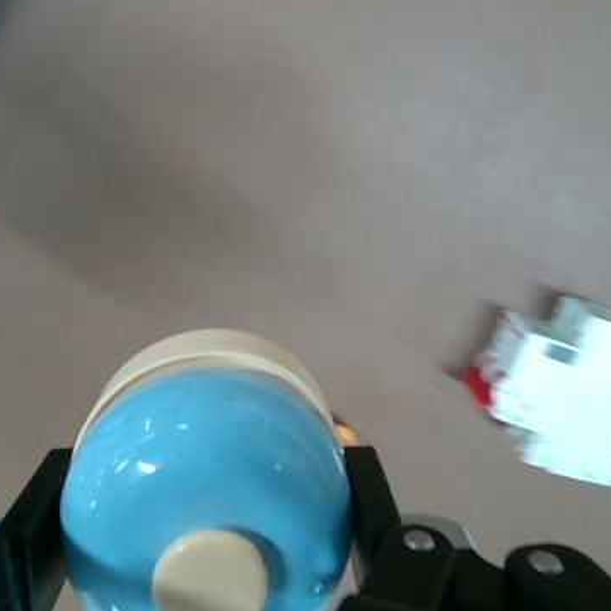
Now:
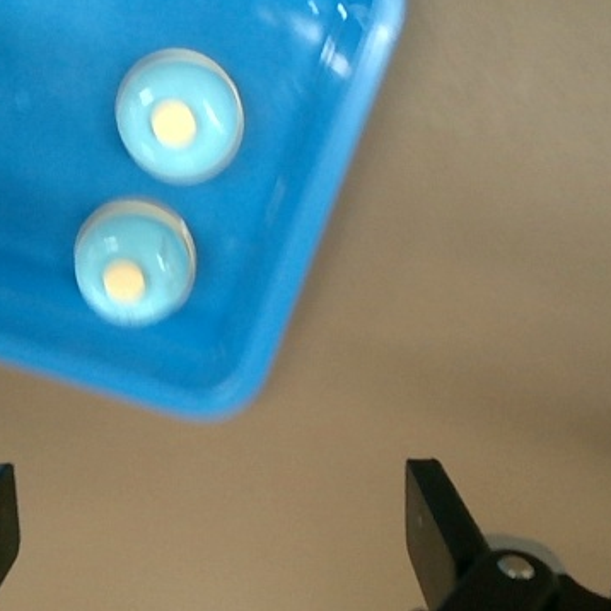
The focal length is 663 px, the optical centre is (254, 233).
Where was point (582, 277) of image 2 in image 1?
[178, 261]
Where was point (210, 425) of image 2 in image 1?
out of view
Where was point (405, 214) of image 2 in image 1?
[3, 124]
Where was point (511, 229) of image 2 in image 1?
[111, 180]
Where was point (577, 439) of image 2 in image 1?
hidden
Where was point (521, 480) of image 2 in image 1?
hidden
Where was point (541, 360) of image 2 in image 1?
[117, 340]
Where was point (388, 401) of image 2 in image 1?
out of view
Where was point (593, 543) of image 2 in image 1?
hidden
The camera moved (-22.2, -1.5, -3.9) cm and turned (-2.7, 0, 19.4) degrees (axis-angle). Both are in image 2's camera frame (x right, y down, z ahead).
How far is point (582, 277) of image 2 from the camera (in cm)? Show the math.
In image 1: (178, 261)
Lens distortion: small
Without the rotation = (178, 261) rotated by (2.7, 0, -19.4) degrees = (186, 254)
Shift in x = 186 - 582 = -396 px
Pixels from centre = 186 - 254 = -68 px
Depth = (focal length * move right - pixels from centre * move ahead) / shift = (663 * (-22.2) - (-68) * (-3.9)) / (-396) = (-14718.6 - 265.2) / (-396) = -14983.8 / (-396) = 37.8 cm
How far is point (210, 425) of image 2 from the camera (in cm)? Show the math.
In image 1: out of view, so can't triangulate
Estimated depth ≈ 40.0 cm
